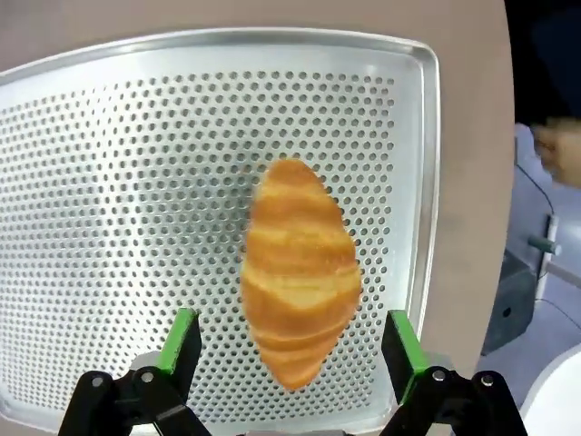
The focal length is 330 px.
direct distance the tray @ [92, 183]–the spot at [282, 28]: 14.7 centimetres
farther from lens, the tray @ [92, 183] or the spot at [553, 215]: The spot at [553, 215]
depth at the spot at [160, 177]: 18.4 centimetres
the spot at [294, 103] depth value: 18.4 centimetres
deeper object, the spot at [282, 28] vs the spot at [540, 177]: The spot at [540, 177]
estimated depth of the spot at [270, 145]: 18.9 centimetres
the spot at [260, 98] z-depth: 18.4 centimetres
